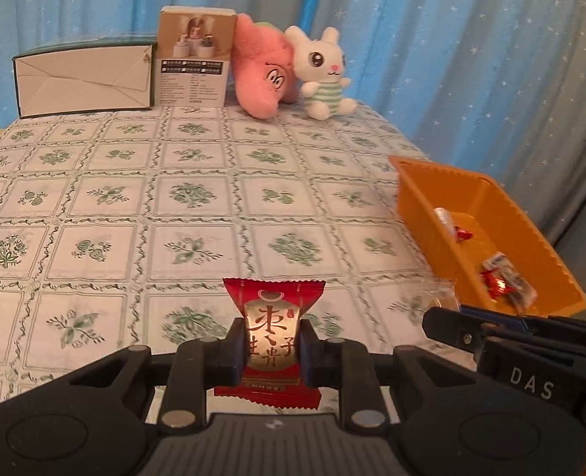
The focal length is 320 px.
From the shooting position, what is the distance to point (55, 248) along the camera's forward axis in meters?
0.25

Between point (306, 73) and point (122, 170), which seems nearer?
point (122, 170)

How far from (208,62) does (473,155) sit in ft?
2.91

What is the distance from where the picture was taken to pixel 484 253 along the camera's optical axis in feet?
1.32

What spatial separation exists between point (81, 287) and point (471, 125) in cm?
100.9

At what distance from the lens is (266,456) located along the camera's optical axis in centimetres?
4.9

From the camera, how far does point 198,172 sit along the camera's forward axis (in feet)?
1.26

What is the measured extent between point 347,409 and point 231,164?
380mm

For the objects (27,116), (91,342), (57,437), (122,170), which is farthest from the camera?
(27,116)

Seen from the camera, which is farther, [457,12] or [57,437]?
[457,12]

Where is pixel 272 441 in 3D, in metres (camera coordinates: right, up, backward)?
(-0.003, -0.038, -0.053)

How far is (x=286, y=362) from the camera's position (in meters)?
0.13

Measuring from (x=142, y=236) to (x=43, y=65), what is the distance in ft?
1.36

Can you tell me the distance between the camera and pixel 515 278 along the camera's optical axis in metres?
0.34

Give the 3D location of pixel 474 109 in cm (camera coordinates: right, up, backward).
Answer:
(53.6, 37.9, -79.6)

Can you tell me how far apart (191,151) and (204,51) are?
8.42 inches

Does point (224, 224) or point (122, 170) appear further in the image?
point (122, 170)

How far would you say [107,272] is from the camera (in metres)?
0.25

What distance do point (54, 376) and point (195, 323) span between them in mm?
121

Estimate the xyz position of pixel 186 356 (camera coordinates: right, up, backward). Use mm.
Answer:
(-30, -34, -85)

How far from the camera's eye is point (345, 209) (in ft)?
1.30

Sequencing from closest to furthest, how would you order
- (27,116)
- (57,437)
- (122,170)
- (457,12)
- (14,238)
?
(57,437) < (14,238) < (122,170) < (27,116) < (457,12)

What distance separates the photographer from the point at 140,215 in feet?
1.02
